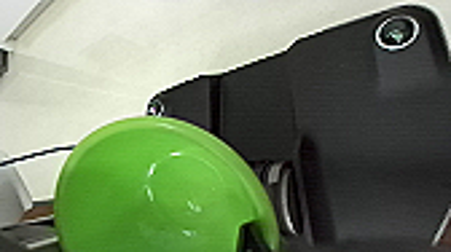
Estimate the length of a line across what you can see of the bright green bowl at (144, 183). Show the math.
Physical size: about 12.3 cm
Edge pixels: (57, 183), (259, 183)
Size in pixels = 259 - 57 = 202 px
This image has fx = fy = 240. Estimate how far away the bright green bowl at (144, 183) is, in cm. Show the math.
Depth = focal length * physical size / size in pixels = 240 * 12.3 / 202 = 14.6 cm
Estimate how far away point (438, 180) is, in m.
0.325
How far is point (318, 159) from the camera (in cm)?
39.7
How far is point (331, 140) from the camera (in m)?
0.395
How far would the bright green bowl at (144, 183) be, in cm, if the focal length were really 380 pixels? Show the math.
Depth = focal length * physical size / size in pixels = 380 * 12.3 / 202 = 23.1 cm
